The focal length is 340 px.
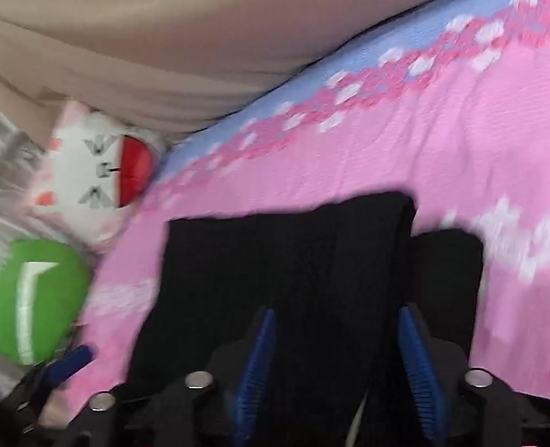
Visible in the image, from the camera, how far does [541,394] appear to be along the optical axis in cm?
10.0

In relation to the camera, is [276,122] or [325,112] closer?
[325,112]

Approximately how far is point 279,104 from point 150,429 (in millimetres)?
545

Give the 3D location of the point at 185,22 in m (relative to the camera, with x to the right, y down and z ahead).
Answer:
(-0.151, -0.304, 0.438)

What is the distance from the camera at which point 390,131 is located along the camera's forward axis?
0.293 meters

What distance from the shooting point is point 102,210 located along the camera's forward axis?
2.680 feet

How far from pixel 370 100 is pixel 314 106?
111mm

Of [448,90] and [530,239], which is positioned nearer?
[530,239]

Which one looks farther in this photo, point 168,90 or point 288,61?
point 168,90

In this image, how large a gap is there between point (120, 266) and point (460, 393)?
73.0 cm

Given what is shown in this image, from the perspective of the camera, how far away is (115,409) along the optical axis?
0.230 feet

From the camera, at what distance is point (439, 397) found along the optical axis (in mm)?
67

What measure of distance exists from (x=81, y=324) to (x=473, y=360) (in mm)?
820

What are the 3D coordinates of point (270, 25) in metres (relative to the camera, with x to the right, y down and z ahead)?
(-0.018, -0.293, 0.439)

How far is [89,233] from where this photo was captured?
82.9 cm

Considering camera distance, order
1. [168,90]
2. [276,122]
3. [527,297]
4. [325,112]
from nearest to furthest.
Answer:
[527,297]
[325,112]
[276,122]
[168,90]

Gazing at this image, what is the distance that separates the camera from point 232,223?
29.0cm

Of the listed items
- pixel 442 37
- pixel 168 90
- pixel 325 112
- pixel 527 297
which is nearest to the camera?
pixel 527 297

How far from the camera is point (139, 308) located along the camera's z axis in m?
0.477

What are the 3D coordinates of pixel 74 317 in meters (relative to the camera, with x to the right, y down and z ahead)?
(-0.529, 0.231, 0.733)

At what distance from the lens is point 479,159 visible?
0.201 m

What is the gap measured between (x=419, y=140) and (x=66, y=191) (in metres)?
0.868

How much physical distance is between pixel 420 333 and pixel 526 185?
14.0 centimetres
